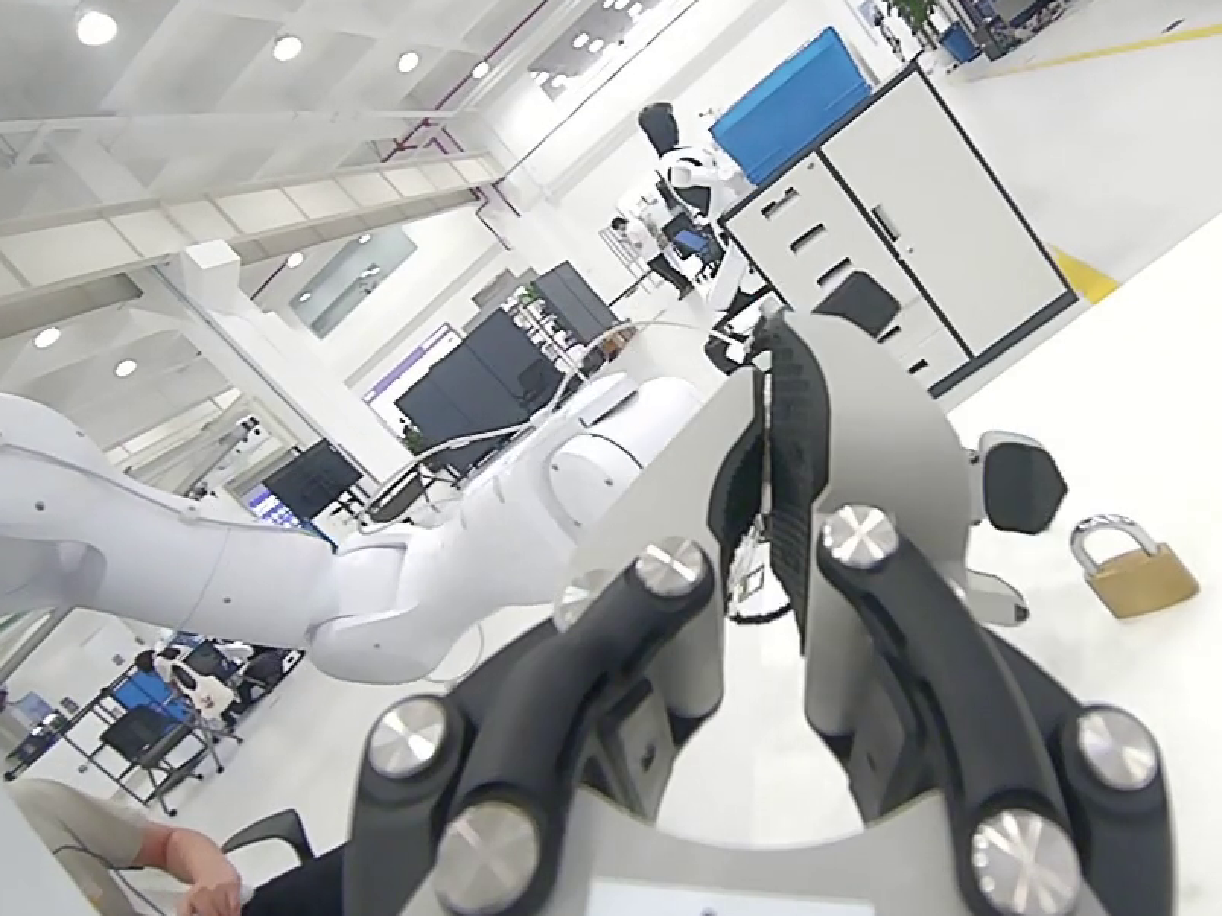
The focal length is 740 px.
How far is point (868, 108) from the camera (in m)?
2.092
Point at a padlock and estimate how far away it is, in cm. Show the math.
Pixel: (1146, 577)
Opposite edges: (1094, 592), (1157, 542)
Size in the image = √((1157 - 1094)² + (592 - 542)²) = 80 px
Actual size ≈ 4.0 cm
Depth = focal length · actual size / size in the image = 740 · 4.0 / 80 = 37.0 cm
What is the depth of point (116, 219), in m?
4.239
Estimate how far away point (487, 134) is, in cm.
609.6
